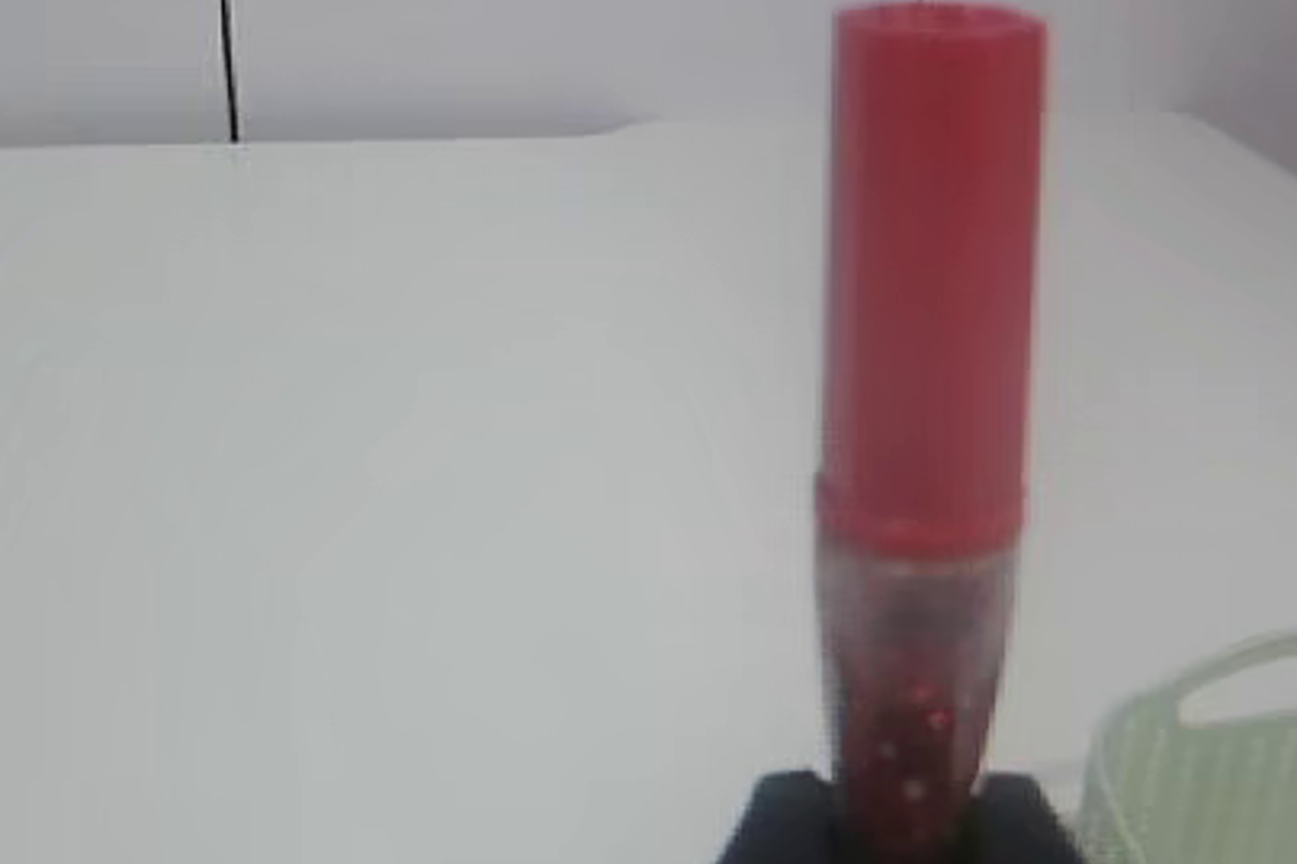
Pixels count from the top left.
Input: I'm curious how wide the opaque red cap near column 935, row 81 is. Measure in meters.
Output: 0.012m
Input: Please, the length of the opaque red cap near column 935, row 81, in meters?
Output: 0.033m
